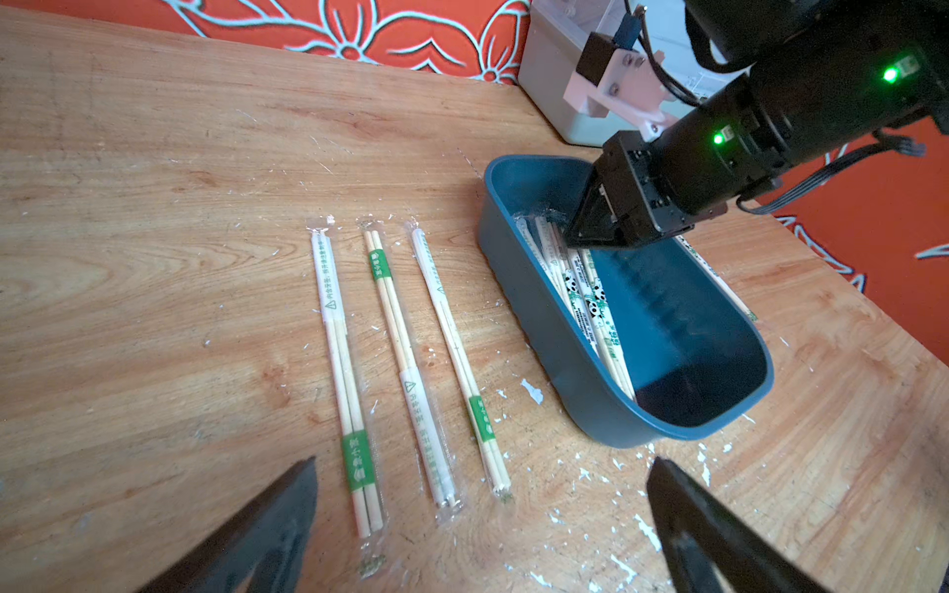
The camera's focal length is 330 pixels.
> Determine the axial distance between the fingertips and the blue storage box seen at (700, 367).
about 6 inches
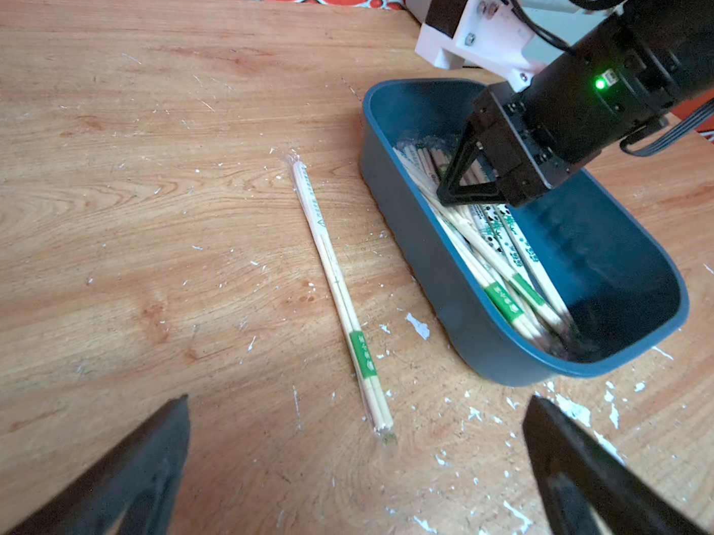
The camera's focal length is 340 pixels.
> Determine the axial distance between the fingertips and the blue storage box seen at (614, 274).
about 6 inches
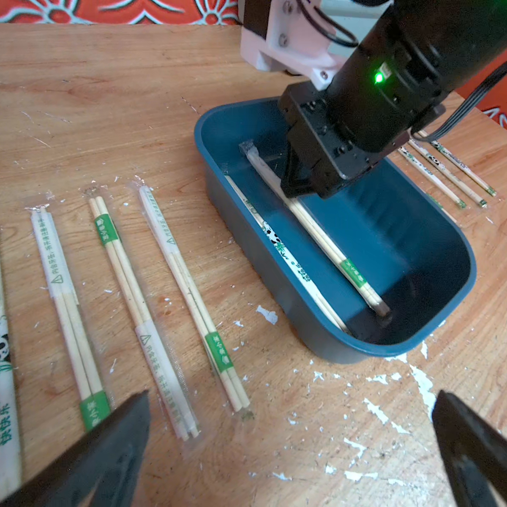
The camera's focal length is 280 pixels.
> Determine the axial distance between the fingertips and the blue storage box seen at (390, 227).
about 8 inches
